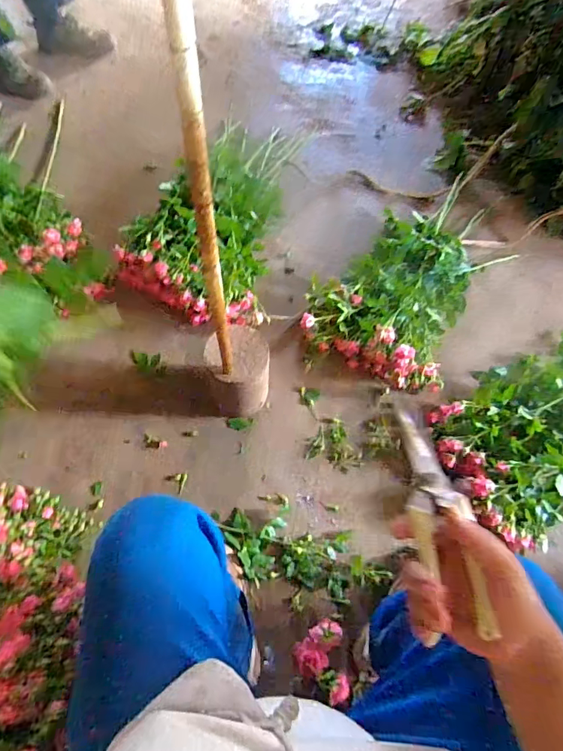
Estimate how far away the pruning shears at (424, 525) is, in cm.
35.3
